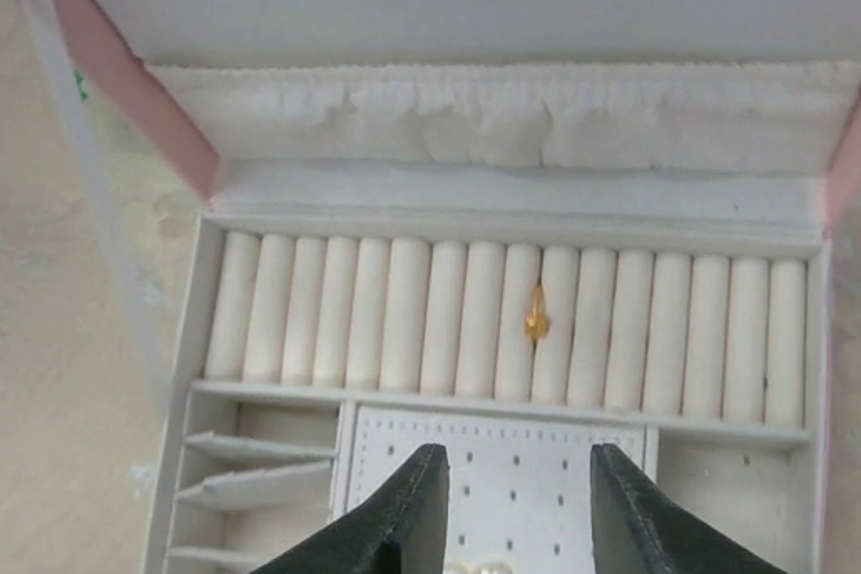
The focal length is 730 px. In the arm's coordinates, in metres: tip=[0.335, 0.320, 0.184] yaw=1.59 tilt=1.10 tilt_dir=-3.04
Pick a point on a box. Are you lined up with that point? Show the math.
Box: at (607, 121)
Spot straight below the gripper: (563, 484)
Gap right in the picture ≈ 0.018 m
Gap up in the picture ≈ 0.106 m
Picture right, in the arm's axes = (cos(yaw), sin(yaw)) = (cos(1.59), sin(1.59)) = (-0.019, 1.000)
Picture up, in the arm's axes = (-sin(yaw), cos(yaw)) = (-1.000, -0.019)
Move = gap right * picture right + gap up * picture up = 0.018 * (-0.019, 1.000) + 0.106 * (-1.000, -0.019) = (-0.106, 0.016) m
New position = tip + move = (0.335, 0.320) + (-0.106, 0.016) = (0.229, 0.336) m
Length of the move = sqrt((-0.106)^2 + 0.016^2) = 0.107 m
Lined up (within 0.02 m)? 0.107 >= 0.02, so no
